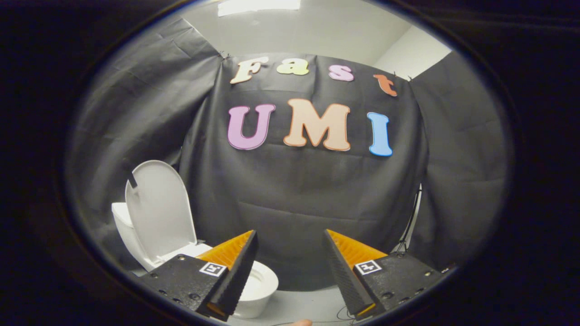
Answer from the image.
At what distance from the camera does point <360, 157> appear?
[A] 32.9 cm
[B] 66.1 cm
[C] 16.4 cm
[B]
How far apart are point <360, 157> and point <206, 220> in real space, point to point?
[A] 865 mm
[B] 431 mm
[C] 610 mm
[A]
